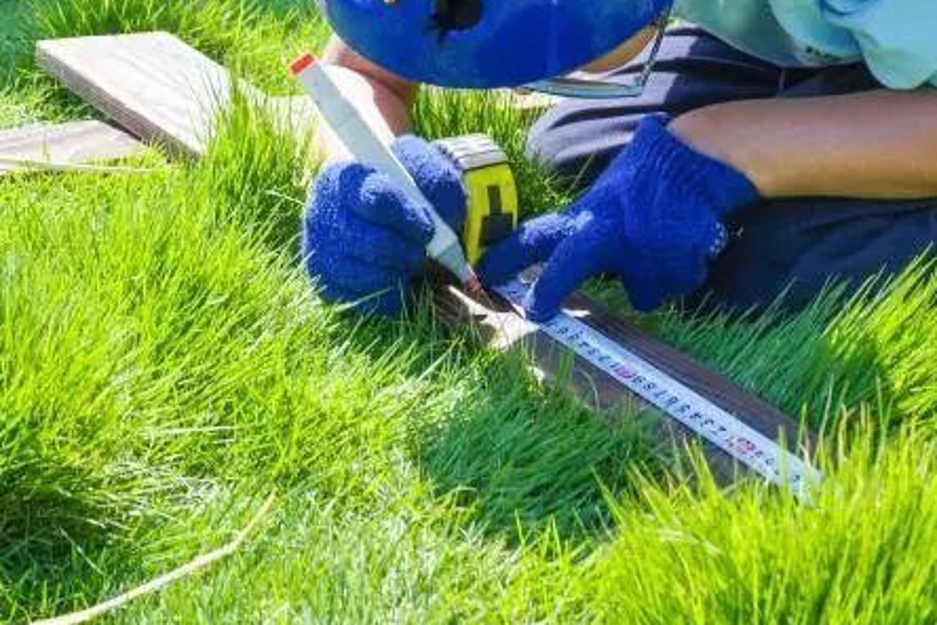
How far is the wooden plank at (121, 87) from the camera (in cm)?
315.0
